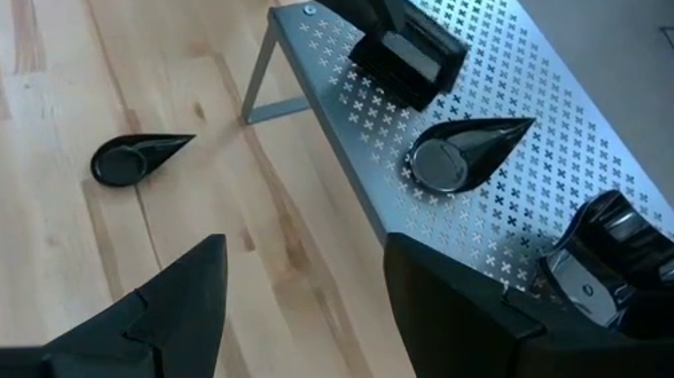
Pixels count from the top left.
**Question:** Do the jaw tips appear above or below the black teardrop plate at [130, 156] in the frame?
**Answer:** below

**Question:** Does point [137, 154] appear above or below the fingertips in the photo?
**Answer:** above

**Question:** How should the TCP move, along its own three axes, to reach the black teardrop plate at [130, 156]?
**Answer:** left 14.4 cm, then down 6.4 cm, then forward 28.8 cm

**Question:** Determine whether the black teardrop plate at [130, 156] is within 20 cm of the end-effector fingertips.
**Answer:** no

